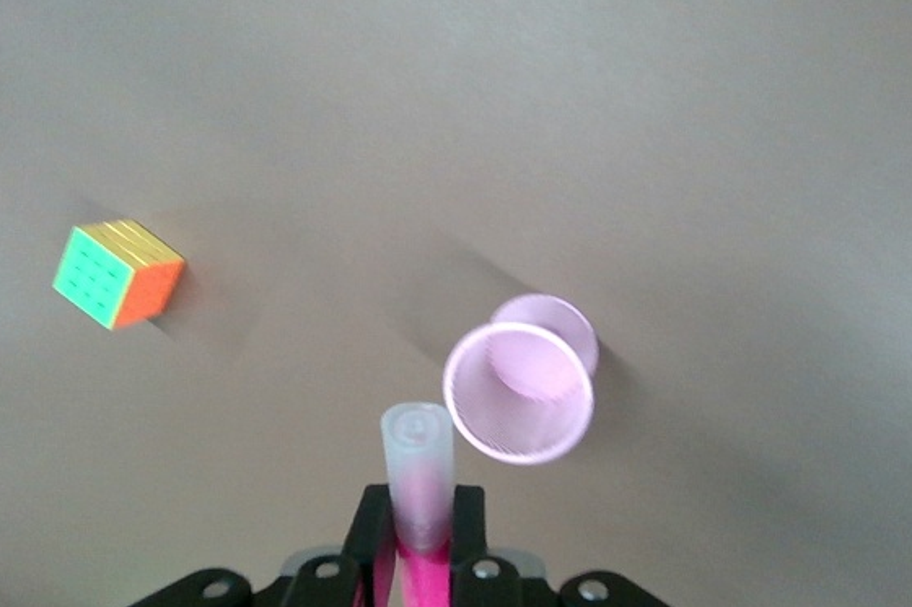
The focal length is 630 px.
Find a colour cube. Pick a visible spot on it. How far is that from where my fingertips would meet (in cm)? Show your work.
Where the fingertips would meet: at (422, 547), depth ~ 16.4 cm
Colour cube: at (119, 274), depth ~ 48.1 cm
Ahead = object depth - fingertip depth = 48.1 - 16.4 = 31.7 cm
Right of the fingertips ~ -25.2 cm
Down from the fingertips ~ -8.9 cm
Distance = sqrt(ahead**2 + right**2 + down**2) = sqrt(31.7**2 + (-25.2)**2 + (-8.9)**2) = 41.5 cm
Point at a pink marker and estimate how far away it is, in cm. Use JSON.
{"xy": [416, 428], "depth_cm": 13.9}
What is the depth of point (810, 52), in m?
0.380
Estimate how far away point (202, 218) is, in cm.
51.7
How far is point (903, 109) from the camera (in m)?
0.374
